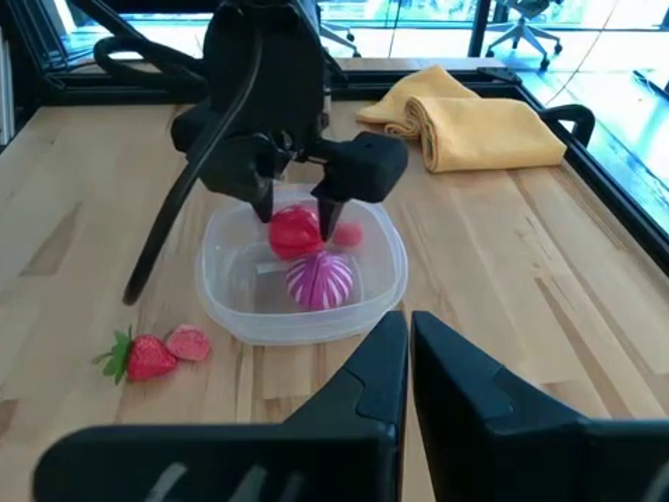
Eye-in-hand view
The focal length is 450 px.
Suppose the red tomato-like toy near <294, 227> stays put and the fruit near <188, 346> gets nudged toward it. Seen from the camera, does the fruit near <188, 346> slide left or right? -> right
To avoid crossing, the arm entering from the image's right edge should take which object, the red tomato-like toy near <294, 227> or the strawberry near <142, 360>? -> the red tomato-like toy
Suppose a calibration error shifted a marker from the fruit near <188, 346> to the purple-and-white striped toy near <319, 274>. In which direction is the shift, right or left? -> right
